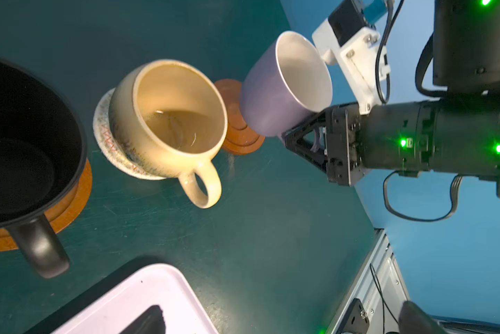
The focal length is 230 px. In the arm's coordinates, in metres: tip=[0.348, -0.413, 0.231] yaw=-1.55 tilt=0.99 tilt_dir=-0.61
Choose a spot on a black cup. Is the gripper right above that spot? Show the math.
Black cup: at (7, 140)
Where the gripper would land: (145, 274)
Gap right in the image ≈ -0.118 m
Gap up in the image ≈ 0.104 m
Image right, in the arm's axes = (cos(yaw), sin(yaw)) = (cos(-1.55), sin(-1.55)) = (0.021, -1.000)
Image up, in the arm's axes = (-sin(yaw), cos(yaw)) = (1.000, 0.021)
Move = gap right × image right + gap up × image up = -0.118 × (0.021, -1.000) + 0.104 × (1.000, 0.021) = (0.102, 0.120) m
Target = tip + move = (0.348, -0.413) + (0.102, 0.120) = (0.450, -0.293) m
Distance to move = √(0.102² + 0.120²) = 0.157 m
Lined up (within 0.02 m)? 0.157 ≥ 0.02, so no
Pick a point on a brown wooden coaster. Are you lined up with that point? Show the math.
Brown wooden coaster: at (238, 129)
Where the gripper would land: (145, 274)
Gap right in the image ≈ 0.097 m
Gap up in the image ≈ 0.183 m
Image right, in the arm's axes = (cos(yaw), sin(yaw)) = (cos(-1.55), sin(-1.55)) = (0.021, -1.000)
Image up, in the arm's axes = (-sin(yaw), cos(yaw)) = (1.000, 0.021)
Move = gap right × image right + gap up × image up = 0.097 × (0.021, -1.000) + 0.183 × (1.000, 0.021) = (0.185, -0.093) m
Target = tip + move = (0.348, -0.413) + (0.185, -0.093) = (0.533, -0.506) m
Distance to move = √(0.185² + (-0.093)²) = 0.207 m
Lined up (within 0.02 m)? 0.207 ≥ 0.02, so no
